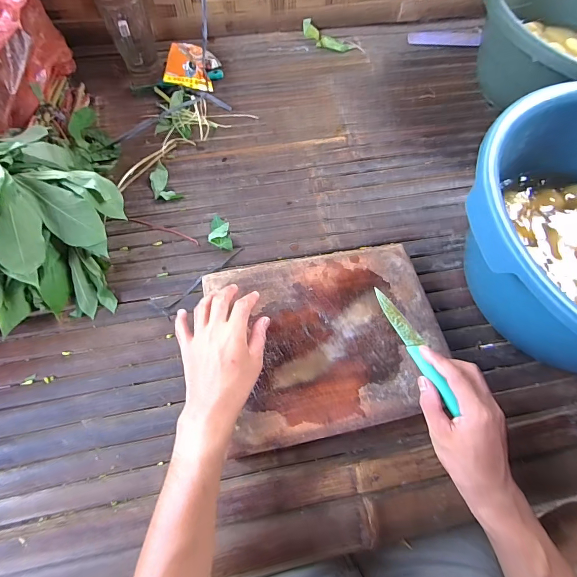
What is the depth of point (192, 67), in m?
0.643
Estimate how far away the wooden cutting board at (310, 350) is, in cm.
44.6
